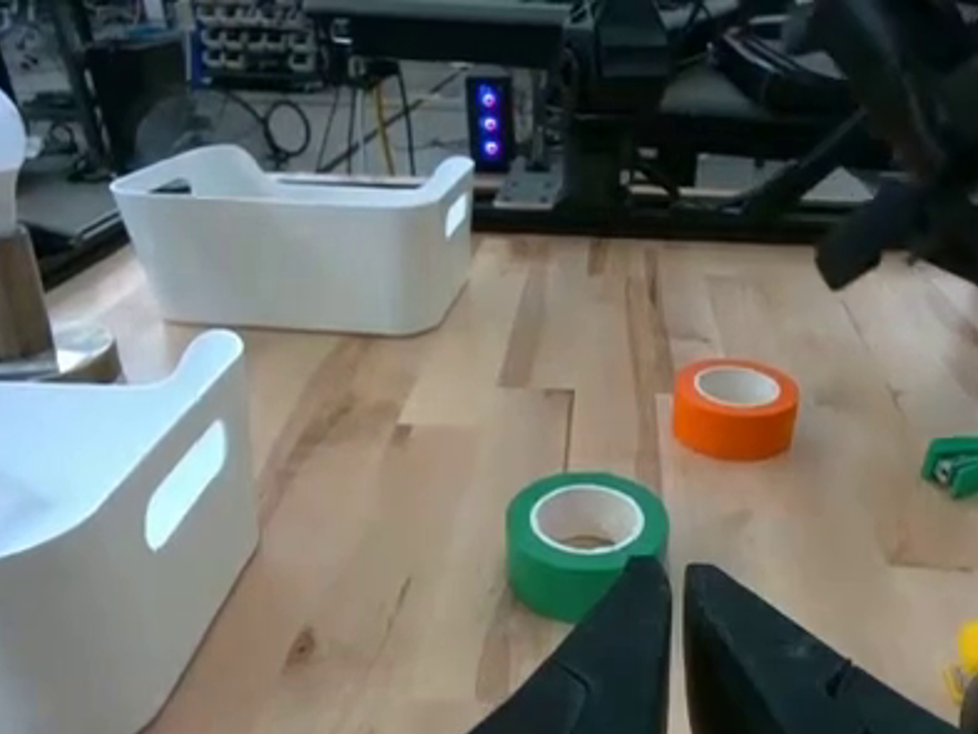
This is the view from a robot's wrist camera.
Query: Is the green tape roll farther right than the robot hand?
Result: No.
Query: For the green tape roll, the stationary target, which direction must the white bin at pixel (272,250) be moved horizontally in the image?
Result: right
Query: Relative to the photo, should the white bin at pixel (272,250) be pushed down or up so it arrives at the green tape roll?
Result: down
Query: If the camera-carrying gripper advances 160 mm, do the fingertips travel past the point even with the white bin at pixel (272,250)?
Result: No.
